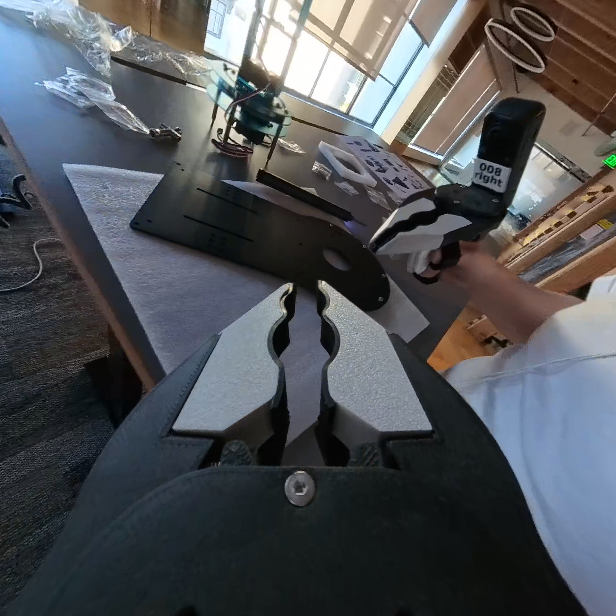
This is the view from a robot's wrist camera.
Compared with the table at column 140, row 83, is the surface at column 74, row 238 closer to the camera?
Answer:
Yes
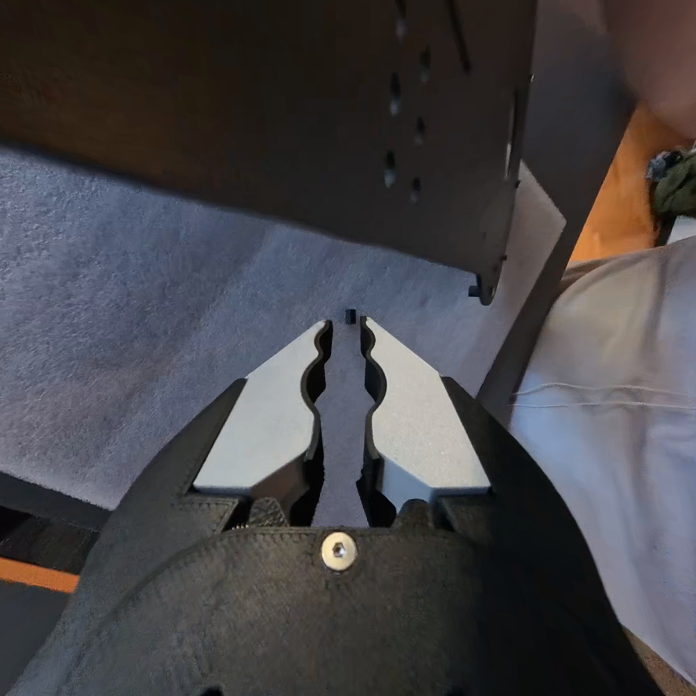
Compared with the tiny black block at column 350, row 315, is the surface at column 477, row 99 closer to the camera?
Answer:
Yes
